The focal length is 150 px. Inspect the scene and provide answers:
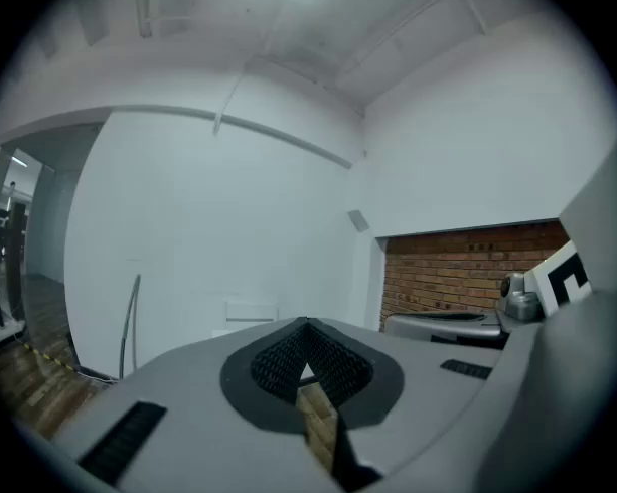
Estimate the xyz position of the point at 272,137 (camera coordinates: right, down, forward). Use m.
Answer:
(-0.272, -0.830, 0.986)

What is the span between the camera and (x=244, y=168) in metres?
0.895

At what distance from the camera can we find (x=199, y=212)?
0.770m

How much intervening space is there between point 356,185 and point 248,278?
3.769 ft

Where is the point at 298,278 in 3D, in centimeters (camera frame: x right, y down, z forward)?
(-7.2, 22.9, 108.2)

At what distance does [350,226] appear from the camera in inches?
53.01

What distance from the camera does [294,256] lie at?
3.510 ft

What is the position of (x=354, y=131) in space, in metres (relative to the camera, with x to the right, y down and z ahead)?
(0.503, -1.236, 1.363)

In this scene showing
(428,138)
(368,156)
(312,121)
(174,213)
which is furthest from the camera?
(368,156)

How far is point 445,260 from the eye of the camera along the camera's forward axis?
870 mm

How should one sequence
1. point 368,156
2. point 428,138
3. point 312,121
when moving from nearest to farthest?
point 428,138, point 312,121, point 368,156

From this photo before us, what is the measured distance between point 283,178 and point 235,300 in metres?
0.890

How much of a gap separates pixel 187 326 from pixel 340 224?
4.389ft

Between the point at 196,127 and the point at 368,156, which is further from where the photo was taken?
the point at 368,156

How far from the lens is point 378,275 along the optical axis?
129.9 cm

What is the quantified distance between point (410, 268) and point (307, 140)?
132.8 cm

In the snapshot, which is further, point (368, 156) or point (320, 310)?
point (368, 156)

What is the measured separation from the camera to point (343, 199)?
1.311 metres

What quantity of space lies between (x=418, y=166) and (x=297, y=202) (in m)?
0.992

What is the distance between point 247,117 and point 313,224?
0.946 metres

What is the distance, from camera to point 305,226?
1116 millimetres

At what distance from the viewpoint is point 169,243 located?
0.685m

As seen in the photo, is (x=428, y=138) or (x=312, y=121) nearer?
(x=428, y=138)
